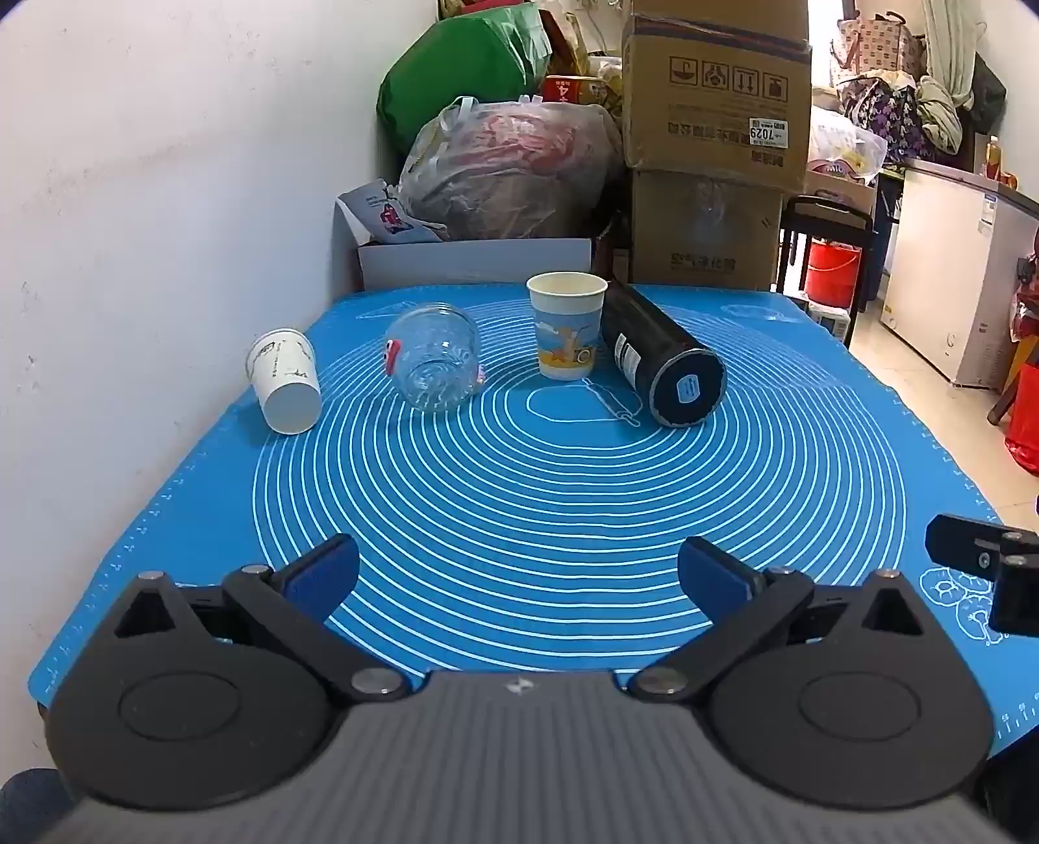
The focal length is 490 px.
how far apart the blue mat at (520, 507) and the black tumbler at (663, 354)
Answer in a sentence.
A string stretched from the blue mat to the black tumbler would measure 0.152 m.

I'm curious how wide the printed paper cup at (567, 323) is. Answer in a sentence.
The real-world width of the printed paper cup at (567, 323) is close to 0.056 m.

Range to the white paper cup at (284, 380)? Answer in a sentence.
The white paper cup at (284, 380) sits 0.348 m from the camera.

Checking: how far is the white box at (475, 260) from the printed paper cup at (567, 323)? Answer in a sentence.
As the crow flies, the white box to the printed paper cup at (567, 323) is 0.335 m.

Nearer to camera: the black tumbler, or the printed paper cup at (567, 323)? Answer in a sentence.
Of the black tumbler and the printed paper cup at (567, 323), the one in front from the camera's view is the black tumbler.

